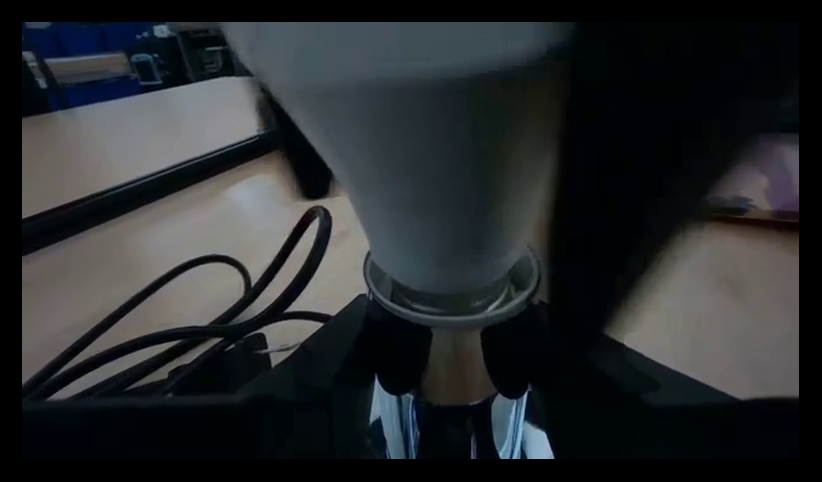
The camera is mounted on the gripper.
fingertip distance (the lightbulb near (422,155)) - 66 mm
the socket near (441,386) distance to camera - 87 mm
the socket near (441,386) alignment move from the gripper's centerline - left: 4 mm; down: 4 mm
